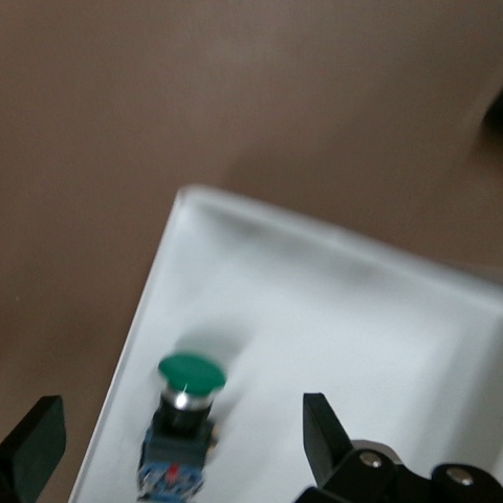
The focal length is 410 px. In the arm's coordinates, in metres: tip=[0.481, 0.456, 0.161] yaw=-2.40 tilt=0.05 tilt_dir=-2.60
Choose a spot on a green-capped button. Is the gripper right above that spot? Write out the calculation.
Green-capped button: pixel (192, 374)
Where the gripper would land: (184, 309)
Offset right in the image ≈ 0.004 m
Offset up in the image ≈ -0.040 m
Image right, in the arm's axes = (cos(yaw), sin(yaw)) = (cos(-2.40), sin(-2.40)) = (-0.737, -0.675)
Image up, in the arm's axes = (-sin(yaw), cos(yaw)) = (0.675, -0.737)
Move = offset right × image right + offset up × image up = 0.004 × (-0.737, -0.675) + (-0.040) × (0.675, -0.737) = (-0.030, 0.027) m
Target = tip + move = (0.481, 0.456) + (-0.030, 0.027) = (0.451, 0.483) m
Distance to move = √((-0.030)² + 0.027²) = 0.040 m
Lined up (within 0.02 m)? 0.040 ≥ 0.02, so no
